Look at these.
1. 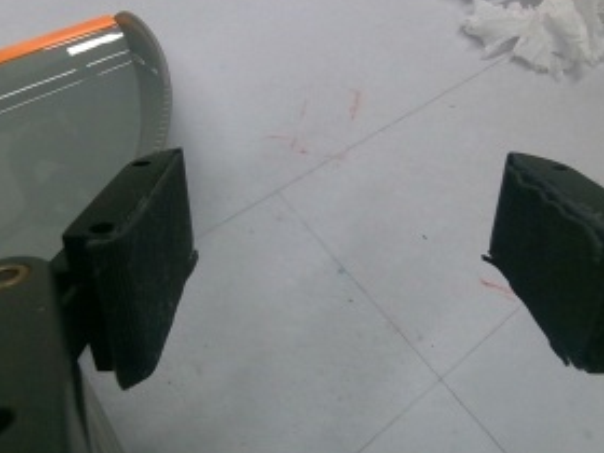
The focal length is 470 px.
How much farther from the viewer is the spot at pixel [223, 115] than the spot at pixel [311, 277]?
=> 40 millimetres more distance.
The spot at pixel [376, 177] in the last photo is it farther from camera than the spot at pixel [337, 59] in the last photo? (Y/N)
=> N.
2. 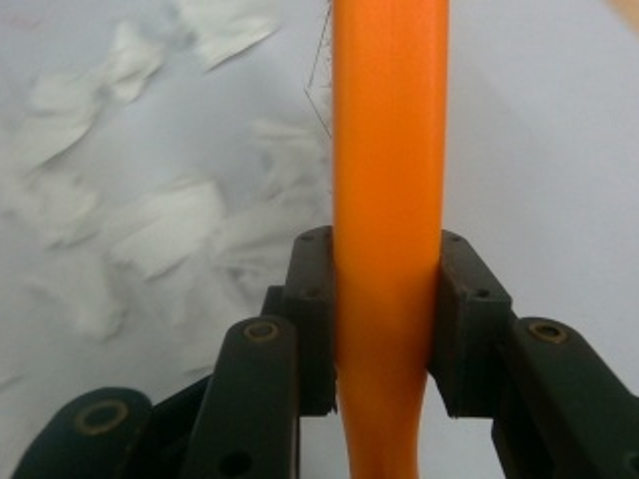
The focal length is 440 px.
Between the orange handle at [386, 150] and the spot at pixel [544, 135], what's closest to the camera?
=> The orange handle at [386, 150].
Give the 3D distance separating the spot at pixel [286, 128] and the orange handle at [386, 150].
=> They're about 143 millimetres apart.
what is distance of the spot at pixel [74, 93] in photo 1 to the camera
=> Around 210 millimetres.
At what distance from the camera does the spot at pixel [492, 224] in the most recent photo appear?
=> That's 210 millimetres.
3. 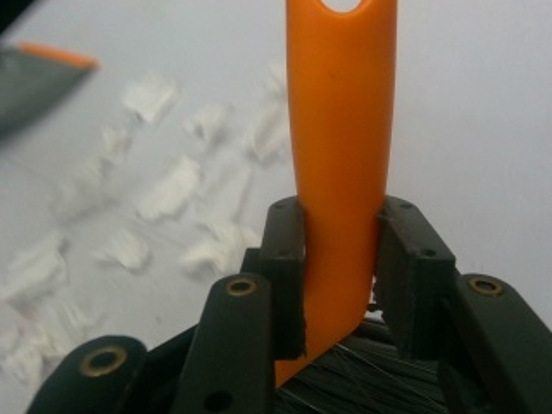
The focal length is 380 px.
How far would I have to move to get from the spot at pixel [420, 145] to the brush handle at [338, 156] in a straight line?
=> They're about 166 millimetres apart.
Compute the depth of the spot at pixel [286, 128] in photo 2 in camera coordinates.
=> Approximately 216 millimetres.
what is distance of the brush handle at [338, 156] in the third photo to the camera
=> The depth is 86 millimetres.
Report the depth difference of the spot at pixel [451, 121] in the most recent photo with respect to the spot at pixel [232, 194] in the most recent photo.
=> Estimated -35 millimetres.
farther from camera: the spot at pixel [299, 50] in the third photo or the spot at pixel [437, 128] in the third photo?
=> Probably the spot at pixel [437, 128] in the third photo.
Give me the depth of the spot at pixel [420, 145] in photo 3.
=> Maybe 231 millimetres.
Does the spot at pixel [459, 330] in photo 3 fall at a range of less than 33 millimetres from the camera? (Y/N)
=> N.
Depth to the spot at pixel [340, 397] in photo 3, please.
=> It's 180 millimetres away.
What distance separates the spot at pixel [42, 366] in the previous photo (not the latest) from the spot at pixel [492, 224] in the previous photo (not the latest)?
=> They're about 212 millimetres apart.
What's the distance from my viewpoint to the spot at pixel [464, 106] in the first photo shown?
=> 217 millimetres, roughly.
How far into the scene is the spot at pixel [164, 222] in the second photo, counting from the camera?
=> It's roughly 201 millimetres from the lens.
